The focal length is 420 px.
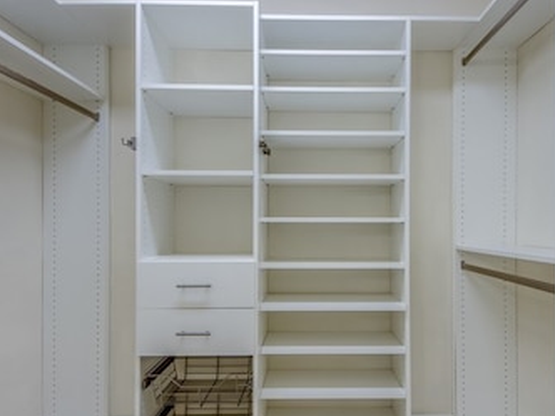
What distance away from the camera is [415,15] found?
6.60 ft

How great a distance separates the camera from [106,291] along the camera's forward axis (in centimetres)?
216

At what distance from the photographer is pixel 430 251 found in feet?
6.74

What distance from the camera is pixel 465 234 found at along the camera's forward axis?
6.54ft

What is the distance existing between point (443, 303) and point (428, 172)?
667 millimetres

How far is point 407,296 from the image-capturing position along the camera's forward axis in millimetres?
1694

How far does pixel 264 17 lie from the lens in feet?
5.92

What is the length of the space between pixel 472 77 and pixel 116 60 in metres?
1.78

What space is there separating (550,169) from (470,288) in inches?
26.4

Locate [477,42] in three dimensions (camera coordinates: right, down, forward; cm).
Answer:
(96, -79, 194)

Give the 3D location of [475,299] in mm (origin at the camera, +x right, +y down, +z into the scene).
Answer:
(992, 459, 1978)

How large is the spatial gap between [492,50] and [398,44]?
20.0 inches

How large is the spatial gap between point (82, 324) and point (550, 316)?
2.16 meters

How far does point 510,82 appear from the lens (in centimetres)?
200

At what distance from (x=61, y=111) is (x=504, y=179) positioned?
7.22 feet

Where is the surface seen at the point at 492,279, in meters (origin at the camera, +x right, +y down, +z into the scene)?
(1.06, 0.35, 1.95)

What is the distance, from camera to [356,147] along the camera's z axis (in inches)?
82.0

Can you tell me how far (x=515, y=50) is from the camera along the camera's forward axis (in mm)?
1996

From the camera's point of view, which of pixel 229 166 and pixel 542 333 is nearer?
pixel 542 333

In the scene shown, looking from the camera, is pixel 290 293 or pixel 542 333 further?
pixel 290 293
